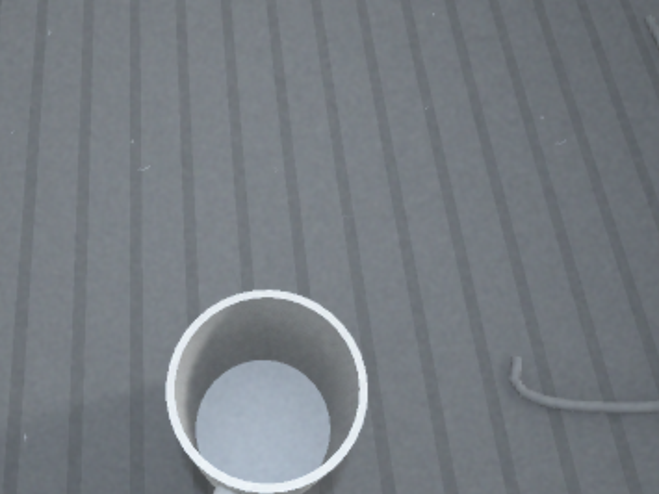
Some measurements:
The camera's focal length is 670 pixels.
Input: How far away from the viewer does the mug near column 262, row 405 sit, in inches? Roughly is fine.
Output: 14 inches
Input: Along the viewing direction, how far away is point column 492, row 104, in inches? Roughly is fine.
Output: 17 inches
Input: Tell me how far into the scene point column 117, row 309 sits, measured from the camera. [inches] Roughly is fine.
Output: 14 inches
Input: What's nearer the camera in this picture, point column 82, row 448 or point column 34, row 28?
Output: point column 82, row 448
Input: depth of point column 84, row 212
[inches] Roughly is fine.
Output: 15 inches
